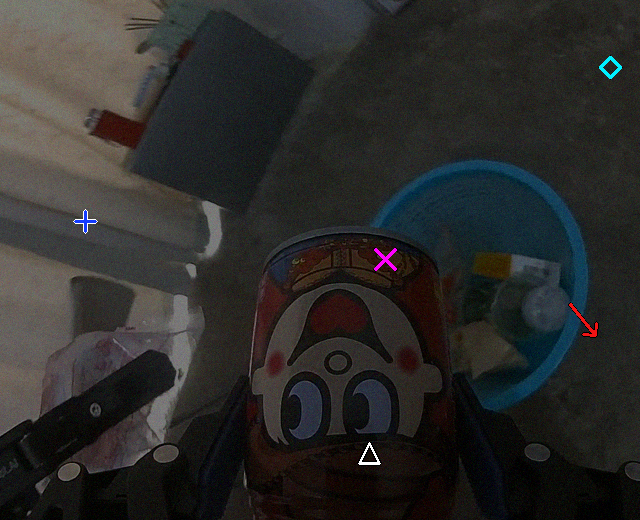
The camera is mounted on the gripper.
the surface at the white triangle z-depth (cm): 7.9
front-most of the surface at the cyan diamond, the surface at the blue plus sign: surface at the cyan diamond
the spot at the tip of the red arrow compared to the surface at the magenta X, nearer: surface at the magenta X
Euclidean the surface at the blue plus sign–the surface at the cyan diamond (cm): 135.8
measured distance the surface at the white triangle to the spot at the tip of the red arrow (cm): 43.5
